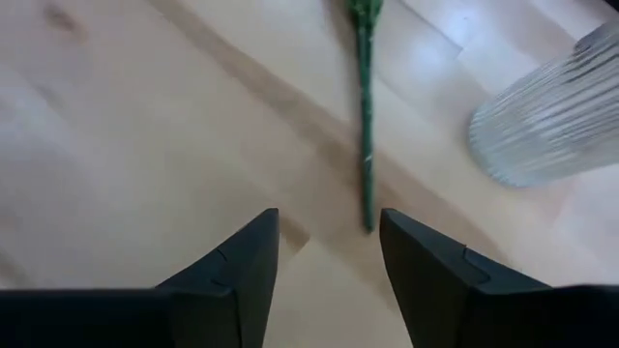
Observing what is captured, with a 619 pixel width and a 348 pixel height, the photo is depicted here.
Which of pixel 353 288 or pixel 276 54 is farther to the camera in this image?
pixel 276 54

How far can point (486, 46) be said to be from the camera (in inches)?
7.81

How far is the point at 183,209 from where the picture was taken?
13.5 cm

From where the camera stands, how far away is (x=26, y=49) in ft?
0.459

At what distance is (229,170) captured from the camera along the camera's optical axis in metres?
0.144

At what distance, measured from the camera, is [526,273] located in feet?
0.528

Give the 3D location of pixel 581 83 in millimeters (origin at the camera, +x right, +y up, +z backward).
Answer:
(105, 34, -119)

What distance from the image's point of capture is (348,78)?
0.171m

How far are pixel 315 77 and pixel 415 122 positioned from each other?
6.0 cm

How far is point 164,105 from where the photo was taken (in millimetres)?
146

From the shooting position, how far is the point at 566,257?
0.553 feet

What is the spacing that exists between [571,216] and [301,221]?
0.514ft

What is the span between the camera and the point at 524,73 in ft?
0.652

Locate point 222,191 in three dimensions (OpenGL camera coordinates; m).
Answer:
(-0.038, -0.009, -0.141)

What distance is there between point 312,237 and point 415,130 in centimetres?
8.2

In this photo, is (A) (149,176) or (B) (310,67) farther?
(B) (310,67)

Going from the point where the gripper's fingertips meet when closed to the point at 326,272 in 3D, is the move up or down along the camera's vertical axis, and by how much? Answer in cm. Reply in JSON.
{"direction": "down", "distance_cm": 2.6}

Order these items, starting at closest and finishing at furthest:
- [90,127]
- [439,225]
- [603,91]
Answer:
[603,91]
[90,127]
[439,225]

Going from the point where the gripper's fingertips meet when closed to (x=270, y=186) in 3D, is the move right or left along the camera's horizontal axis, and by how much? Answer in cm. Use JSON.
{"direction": "left", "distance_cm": 2.8}

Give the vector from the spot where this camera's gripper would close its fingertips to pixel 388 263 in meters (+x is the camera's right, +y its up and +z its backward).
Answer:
(0.015, -0.011, 0.009)

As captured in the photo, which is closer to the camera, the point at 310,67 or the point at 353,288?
the point at 353,288

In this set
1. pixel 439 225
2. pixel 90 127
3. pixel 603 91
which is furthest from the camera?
pixel 439 225

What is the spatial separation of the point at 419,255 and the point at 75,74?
6.36 inches

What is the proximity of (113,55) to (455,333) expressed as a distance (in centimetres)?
17.3

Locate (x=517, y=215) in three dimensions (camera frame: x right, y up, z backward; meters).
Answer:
(0.115, -0.023, -0.169)

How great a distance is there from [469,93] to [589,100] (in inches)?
2.91

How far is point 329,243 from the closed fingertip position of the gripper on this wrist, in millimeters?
38
